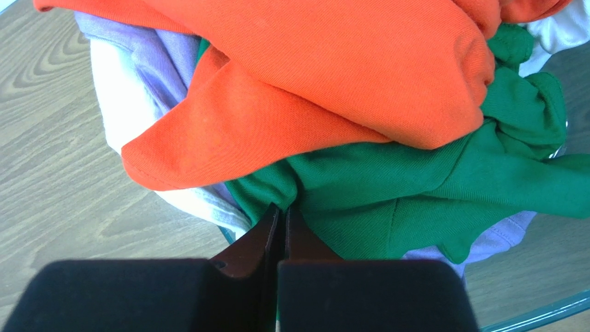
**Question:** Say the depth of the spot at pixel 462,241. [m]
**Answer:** 0.143 m.

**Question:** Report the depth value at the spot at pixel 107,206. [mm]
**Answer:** Its depth is about 295 mm.

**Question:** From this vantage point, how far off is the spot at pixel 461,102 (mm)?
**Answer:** Depth: 107 mm.

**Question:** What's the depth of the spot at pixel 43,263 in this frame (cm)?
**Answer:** 32.4 cm or so.

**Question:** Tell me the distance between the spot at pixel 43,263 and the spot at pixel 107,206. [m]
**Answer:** Around 0.114 m.

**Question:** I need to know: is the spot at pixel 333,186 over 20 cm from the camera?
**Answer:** no

